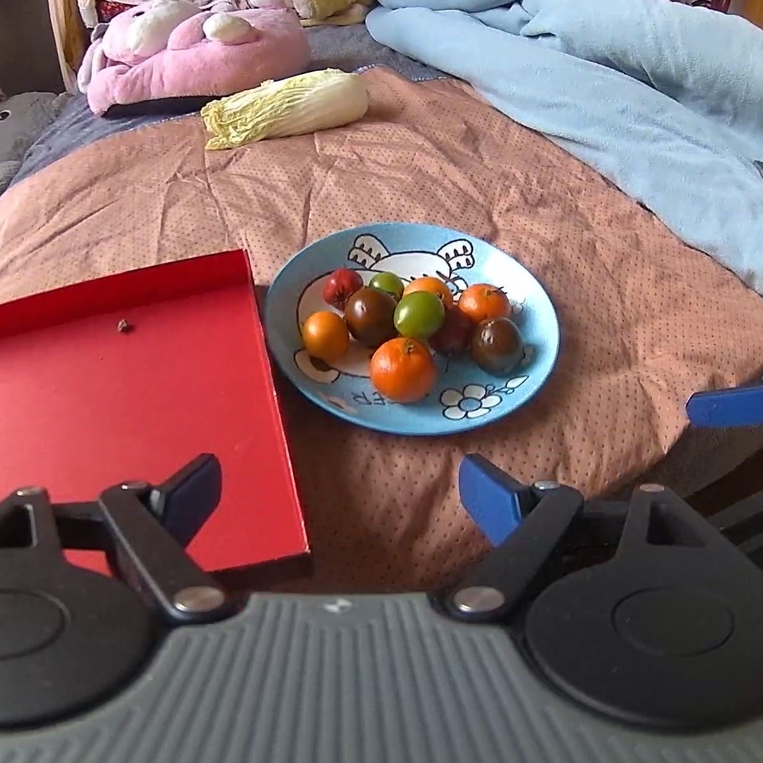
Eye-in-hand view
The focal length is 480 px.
**Would a finger opening of 2 inches be too small for the green fruit near (420, 310)? True or false?**
False

**As the camera sees it, how much left or right, up or down, and forward or back does the blue cartoon plate near (467, 398) need to travel to get to the green fruit near (420, 310)?**
1.2 inches left, then 2.2 inches up, then 0.2 inches back

